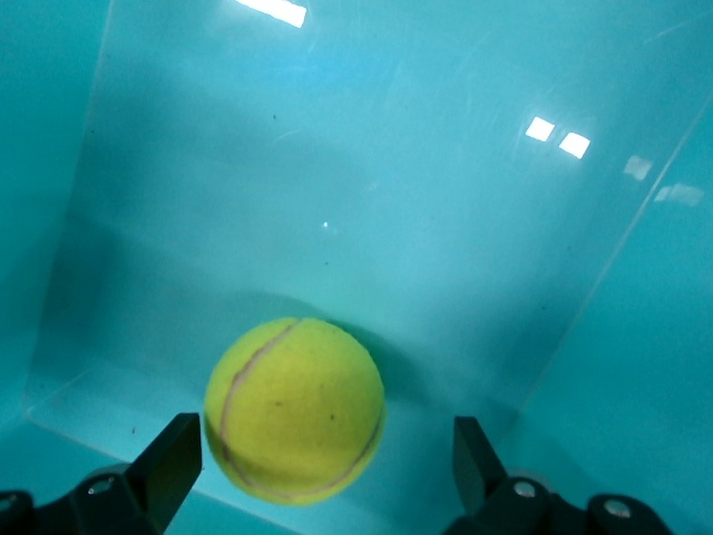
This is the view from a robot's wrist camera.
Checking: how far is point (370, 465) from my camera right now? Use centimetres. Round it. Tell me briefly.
About 21 cm from the camera.
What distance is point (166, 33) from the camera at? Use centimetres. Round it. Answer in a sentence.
Point (166, 33) sits about 17 cm away.
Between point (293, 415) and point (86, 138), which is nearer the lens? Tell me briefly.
Point (293, 415), it seems.
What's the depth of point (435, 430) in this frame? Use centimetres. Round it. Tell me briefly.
About 21 cm.
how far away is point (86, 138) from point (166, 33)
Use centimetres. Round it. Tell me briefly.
Approximately 6 cm.
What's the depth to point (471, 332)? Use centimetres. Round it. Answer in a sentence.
It's roughly 19 cm from the lens.
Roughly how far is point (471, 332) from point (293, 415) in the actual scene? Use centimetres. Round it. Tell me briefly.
~9 cm
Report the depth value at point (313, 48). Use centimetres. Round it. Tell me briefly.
About 17 cm.
